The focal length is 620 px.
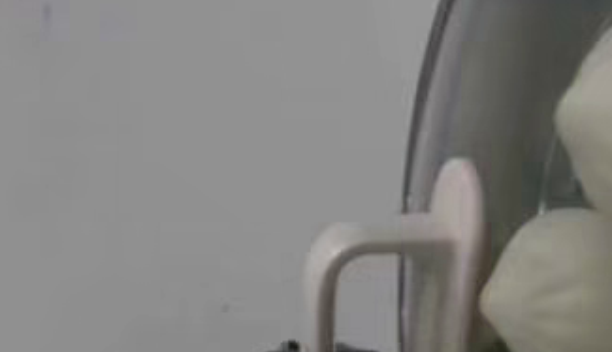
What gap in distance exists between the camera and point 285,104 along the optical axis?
1.573 feet

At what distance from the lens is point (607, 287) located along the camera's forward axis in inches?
9.16

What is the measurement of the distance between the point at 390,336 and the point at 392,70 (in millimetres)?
210

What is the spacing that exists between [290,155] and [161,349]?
0.186 meters

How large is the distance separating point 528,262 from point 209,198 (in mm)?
279

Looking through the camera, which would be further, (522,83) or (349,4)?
(349,4)

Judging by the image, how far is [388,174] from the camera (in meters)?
0.487

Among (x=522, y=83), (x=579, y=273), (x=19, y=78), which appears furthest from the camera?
(x=19, y=78)

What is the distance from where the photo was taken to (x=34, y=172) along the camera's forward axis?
18.45 inches

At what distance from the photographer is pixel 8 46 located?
46.2cm

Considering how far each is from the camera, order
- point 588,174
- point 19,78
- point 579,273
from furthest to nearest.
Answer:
point 19,78 > point 579,273 > point 588,174

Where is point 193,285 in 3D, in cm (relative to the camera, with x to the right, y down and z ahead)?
(-8.9, 8.6, 48.3)

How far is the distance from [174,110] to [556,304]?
0.322 metres

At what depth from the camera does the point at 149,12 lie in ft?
1.538

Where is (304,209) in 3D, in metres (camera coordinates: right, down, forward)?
(-0.002, 0.027, 0.485)

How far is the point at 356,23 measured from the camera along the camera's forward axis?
479 mm

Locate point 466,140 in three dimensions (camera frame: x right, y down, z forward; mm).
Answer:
(76, -17, 299)

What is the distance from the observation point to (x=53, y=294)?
475mm

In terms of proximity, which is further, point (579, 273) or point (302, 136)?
point (302, 136)

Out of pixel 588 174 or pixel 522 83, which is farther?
pixel 522 83

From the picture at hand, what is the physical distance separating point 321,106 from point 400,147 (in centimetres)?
6.9

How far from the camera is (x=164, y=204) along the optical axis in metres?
0.478

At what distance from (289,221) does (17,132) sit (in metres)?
0.218
